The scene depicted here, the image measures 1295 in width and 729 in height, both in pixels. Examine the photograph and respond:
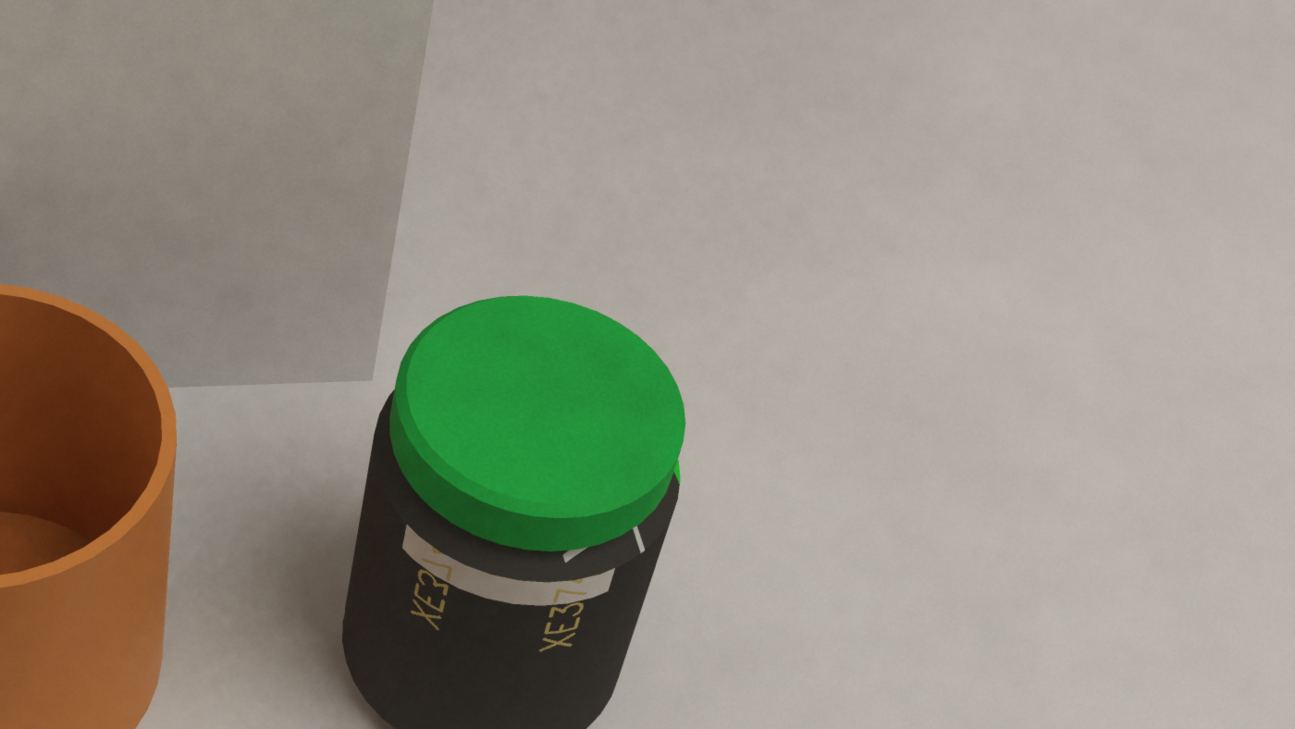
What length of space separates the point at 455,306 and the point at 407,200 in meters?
0.042

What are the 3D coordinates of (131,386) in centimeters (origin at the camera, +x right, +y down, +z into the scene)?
(-11.1, 0.5, 47.4)

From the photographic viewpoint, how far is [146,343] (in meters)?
0.552

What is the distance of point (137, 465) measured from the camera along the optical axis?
1.604ft

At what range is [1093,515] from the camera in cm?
60.1

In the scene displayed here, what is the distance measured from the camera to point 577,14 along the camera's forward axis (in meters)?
0.702

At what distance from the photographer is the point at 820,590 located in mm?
564

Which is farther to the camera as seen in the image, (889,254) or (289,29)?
(889,254)

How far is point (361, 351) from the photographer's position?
0.572 meters

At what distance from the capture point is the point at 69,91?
1.597ft

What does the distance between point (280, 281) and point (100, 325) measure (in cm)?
8.0

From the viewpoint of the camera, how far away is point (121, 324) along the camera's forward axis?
54.5 centimetres

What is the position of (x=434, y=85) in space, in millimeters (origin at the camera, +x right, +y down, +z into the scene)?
(-64, -84, 666)

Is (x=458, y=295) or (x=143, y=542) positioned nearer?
(x=143, y=542)

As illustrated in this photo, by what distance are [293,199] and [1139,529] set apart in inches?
9.65

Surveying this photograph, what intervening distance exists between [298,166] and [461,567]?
11.7 cm

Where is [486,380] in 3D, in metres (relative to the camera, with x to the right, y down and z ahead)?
(-0.034, 0.003, 0.462)

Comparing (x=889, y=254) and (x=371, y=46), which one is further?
(x=889, y=254)

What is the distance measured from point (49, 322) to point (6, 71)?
55 millimetres

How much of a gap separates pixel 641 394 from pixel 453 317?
0.143ft

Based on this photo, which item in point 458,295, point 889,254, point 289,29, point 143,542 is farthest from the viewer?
point 889,254

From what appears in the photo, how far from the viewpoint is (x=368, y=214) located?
535mm

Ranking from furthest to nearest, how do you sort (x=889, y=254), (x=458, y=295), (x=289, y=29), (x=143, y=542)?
(x=889, y=254) → (x=458, y=295) → (x=289, y=29) → (x=143, y=542)
